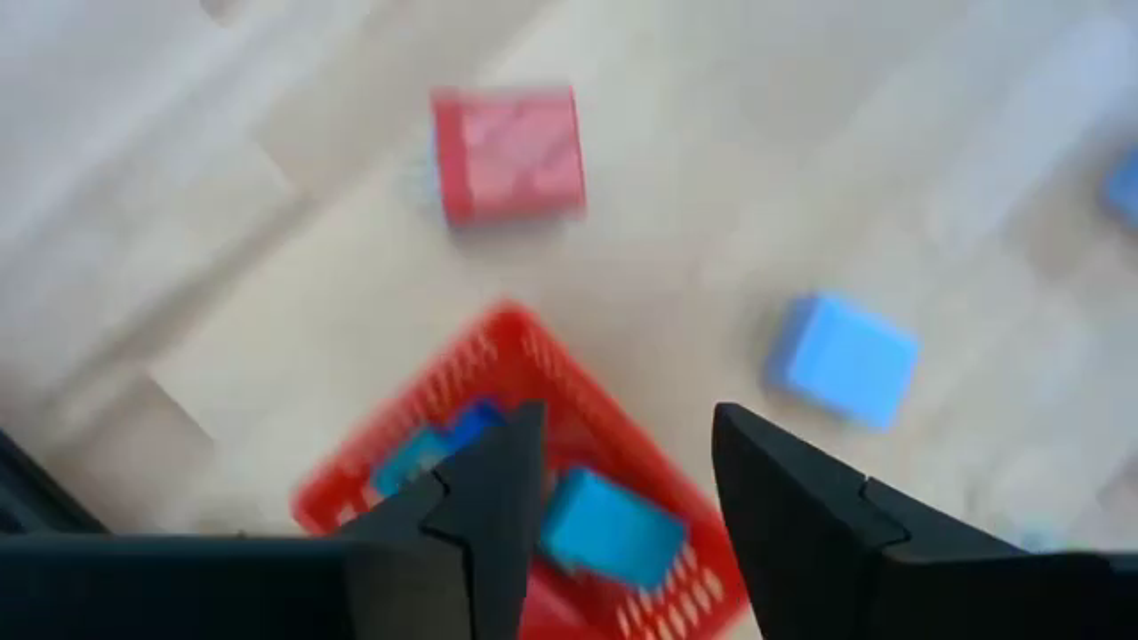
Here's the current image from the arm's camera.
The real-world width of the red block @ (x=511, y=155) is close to 5.5 centimeters.
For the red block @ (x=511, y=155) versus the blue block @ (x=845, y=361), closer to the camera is the red block.
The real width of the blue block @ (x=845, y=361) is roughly 6.1 centimeters.
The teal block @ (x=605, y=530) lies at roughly 24.4 centimeters from the camera.
